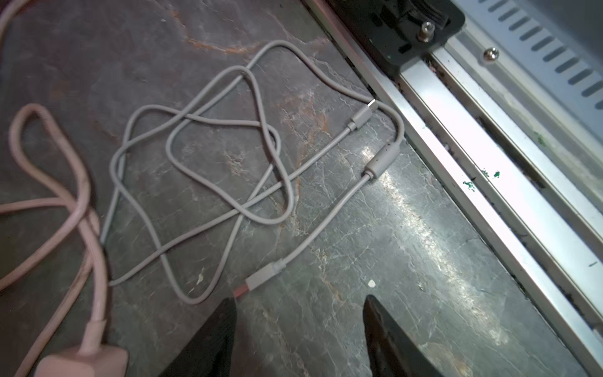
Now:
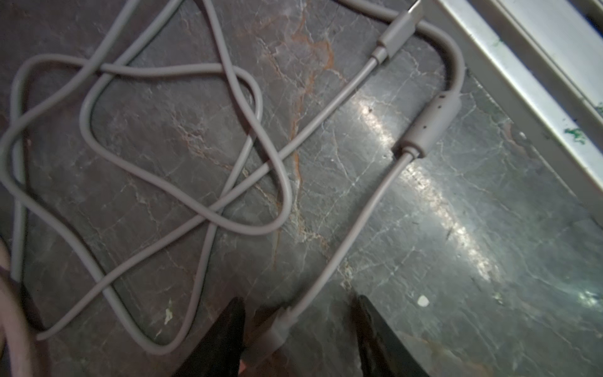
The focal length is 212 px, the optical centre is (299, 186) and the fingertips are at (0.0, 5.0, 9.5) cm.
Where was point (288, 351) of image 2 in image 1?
[278, 311]
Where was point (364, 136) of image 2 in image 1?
[341, 173]
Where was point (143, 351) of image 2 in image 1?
[178, 302]
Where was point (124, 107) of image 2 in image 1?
[194, 140]
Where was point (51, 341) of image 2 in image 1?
[115, 289]
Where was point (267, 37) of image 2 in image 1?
[288, 109]
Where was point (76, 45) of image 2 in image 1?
[170, 100]
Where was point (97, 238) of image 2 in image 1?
[161, 221]
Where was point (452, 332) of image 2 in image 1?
[390, 307]
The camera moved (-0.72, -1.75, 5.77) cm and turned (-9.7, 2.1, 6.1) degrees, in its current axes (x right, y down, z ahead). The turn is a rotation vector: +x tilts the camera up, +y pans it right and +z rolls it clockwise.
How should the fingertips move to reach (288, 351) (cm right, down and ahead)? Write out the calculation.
In image 1: (278, 311)
Lens distortion: small
With the camera's turn undone = (278, 311) rotated by (9.7, -2.1, -6.1) degrees = (283, 269)
Shift in y = 269 - 351 = -82 px
Pixels from centre = 269 - 186 = 83 px
Depth = (focal length × move down - pixels from centre × move ahead) / shift = (212 × (-1.75) - 83 × 5.77) / (-82) = (-371 - 478.91) / (-82) = -849.91 / (-82) = 10.4 cm
Right of the camera ≈ -0.5 cm
Down from the camera ≈ 7.6 cm
Offset = (right, down, depth) - fingertips = (-0.5, 7.6, 10.4) - (0.0, 5.0, 9.5) = (-0.5, 2.6, 0.9) cm
Between the fingers? no
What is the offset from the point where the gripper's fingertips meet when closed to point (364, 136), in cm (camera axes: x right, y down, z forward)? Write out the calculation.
In image 1: (341, 173)
Lens distortion: small
With the camera's turn undone = (341, 173) rotated by (9.7, -2.1, -6.1) degrees = (330, 132)
Shift in x = 330 - 364 = -34 px
Pixels from centre = 330 - 299 = 31 px
Depth = (focal length × move right - pixels from centre × move ahead) / shift = (212 × (-0.72) - 31 × 5.77) / (-34) = (-152.64 - 178.87) / (-34) = -331.51 / (-34) = 9.8 cm
Right of the camera = (x - centre x) × depth / focal length = (364 - 299) × 9.8 / 212 = 3.0 cm
Down from the camera = (y - centre y) × depth / focal length = (136 - 186) × 9.8 / 212 = -2.3 cm
Offset = (right, down, depth) - fingertips = (3.0, -2.3, 9.8) - (0.0, 5.0, 9.5) = (3.0, -7.3, 0.3) cm
Between the fingers? no
